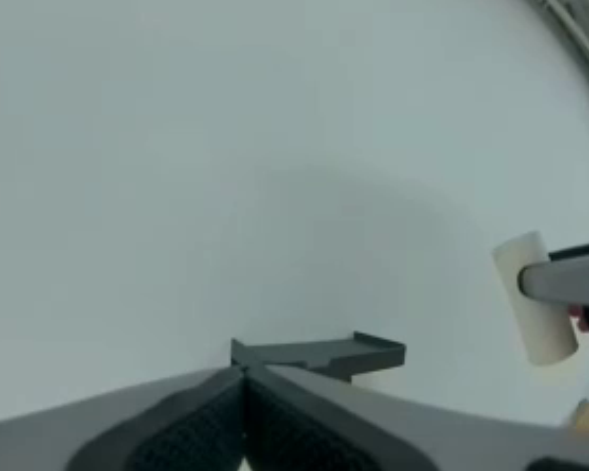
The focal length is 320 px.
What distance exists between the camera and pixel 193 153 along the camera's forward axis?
32.1cm

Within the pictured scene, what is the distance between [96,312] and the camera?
0.261m

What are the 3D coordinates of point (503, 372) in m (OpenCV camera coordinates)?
(0.445, 0.289, 0.610)

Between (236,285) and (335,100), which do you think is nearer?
(236,285)

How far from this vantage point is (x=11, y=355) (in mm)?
216

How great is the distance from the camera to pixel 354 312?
412 mm

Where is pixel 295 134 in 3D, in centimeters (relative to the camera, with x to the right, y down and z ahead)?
(0.3, -12.6, 38.9)

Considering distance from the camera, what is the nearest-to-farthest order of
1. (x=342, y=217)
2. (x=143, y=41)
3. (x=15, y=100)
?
(x=15, y=100) → (x=143, y=41) → (x=342, y=217)

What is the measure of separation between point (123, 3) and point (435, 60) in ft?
1.920

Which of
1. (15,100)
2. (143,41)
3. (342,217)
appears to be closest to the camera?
(15,100)

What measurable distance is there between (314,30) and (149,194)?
0.351 m

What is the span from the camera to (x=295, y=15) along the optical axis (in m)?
0.415

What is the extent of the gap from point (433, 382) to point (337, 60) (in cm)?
52.5

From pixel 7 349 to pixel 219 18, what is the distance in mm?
449

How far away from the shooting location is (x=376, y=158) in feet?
1.498

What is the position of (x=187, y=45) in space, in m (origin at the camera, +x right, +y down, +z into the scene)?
(-0.122, -0.227, 0.325)

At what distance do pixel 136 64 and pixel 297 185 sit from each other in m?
0.235

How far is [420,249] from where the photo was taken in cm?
48.7

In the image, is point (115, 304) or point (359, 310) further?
point (359, 310)

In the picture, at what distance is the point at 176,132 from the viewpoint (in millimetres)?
313

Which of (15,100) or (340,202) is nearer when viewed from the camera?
(15,100)

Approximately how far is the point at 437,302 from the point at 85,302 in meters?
0.489

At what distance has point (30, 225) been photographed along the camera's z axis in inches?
9.22
